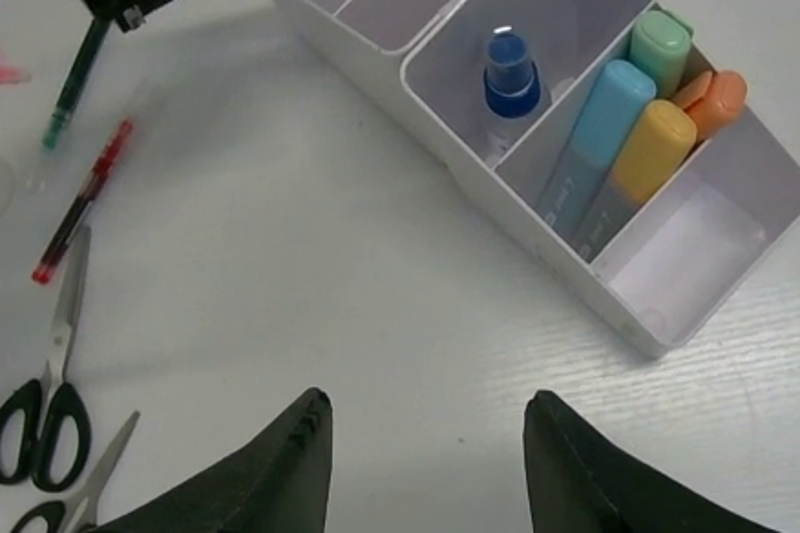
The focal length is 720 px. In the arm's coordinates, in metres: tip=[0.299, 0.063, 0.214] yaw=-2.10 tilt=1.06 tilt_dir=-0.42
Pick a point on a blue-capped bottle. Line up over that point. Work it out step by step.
Blue-capped bottle: pixel (510, 72)
Spot straight below the gripper: (520, 430)
Offset right in the image ≈ 0.013 m
Offset up in the image ≈ 0.129 m
Image right, in the arm's axes = (cos(yaw), sin(yaw)) = (cos(-2.10), sin(-2.10)) = (-0.505, -0.863)
Image up, in the arm's axes = (-sin(yaw), cos(yaw)) = (0.863, -0.505)
Move = offset right × image right + offset up × image up = 0.013 × (-0.505, -0.863) + 0.129 × (0.863, -0.505) = (0.105, -0.076) m
Goal = tip + move = (0.299, 0.063) + (0.105, -0.076) = (0.404, -0.013) m
Length of the move = √(0.105² + (-0.076)²) = 0.130 m
Already lined up (within 0.02 m)? 0.130 ≥ 0.02, so no
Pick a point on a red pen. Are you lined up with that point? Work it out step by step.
Red pen: pixel (86, 198)
Spot straight below the gripper: (520, 430)
Offset right in the image ≈ -0.255 m
Offset up in the image ≈ 0.143 m
Image right, in the arm's axes = (cos(yaw), sin(yaw)) = (cos(-2.10), sin(-2.10)) = (-0.505, -0.863)
Image up, in the arm's axes = (-sin(yaw), cos(yaw)) = (0.863, -0.505)
Move = offset right × image right + offset up × image up = -0.255 × (-0.505, -0.863) + 0.143 × (0.863, -0.505) = (0.252, 0.148) m
Goal = tip + move = (0.299, 0.063) + (0.252, 0.148) = (0.551, 0.211) m
Length of the move = √(0.252² + 0.148²) = 0.292 m
Lined up (within 0.02 m)? 0.292 ≥ 0.02, so no
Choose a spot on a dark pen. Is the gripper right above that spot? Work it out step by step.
Dark pen: pixel (75, 70)
Spot straight below the gripper: (520, 430)
Offset right in the image ≈ -0.268 m
Offset up in the image ≈ 0.227 m
Image right, in the arm's axes = (cos(yaw), sin(yaw)) = (cos(-2.10), sin(-2.10)) = (-0.505, -0.863)
Image up, in the arm's axes = (-sin(yaw), cos(yaw)) = (0.863, -0.505)
Move = offset right × image right + offset up × image up = -0.268 × (-0.505, -0.863) + 0.227 × (0.863, -0.505) = (0.331, 0.117) m
Goal = tip + move = (0.299, 0.063) + (0.331, 0.117) = (0.630, 0.180) m
Length of the move = √(0.331² + 0.117²) = 0.351 m
Lined up (within 0.02 m)? 0.351 ≥ 0.02, so no
